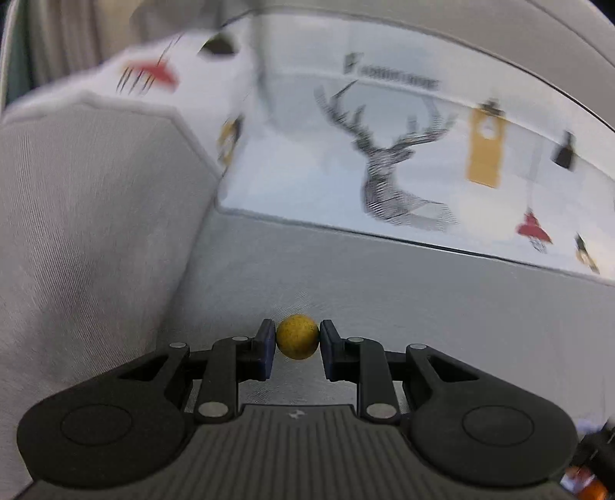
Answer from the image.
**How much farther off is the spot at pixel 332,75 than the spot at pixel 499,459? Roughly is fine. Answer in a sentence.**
The depth gap between the spot at pixel 499,459 and the farther spot at pixel 332,75 is 11 in.

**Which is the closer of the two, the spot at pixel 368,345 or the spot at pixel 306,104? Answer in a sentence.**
The spot at pixel 368,345 and the spot at pixel 306,104 differ in depth, and the closer of them is the spot at pixel 368,345.

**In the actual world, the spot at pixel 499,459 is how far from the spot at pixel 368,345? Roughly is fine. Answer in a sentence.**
The actual distance between the spot at pixel 499,459 and the spot at pixel 368,345 is close to 3 in.

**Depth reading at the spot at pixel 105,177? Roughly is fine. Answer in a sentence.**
In camera coordinates, the spot at pixel 105,177 has a depth of 6 in.

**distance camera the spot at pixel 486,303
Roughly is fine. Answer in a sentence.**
The scene depth at the spot at pixel 486,303 is 10 in.

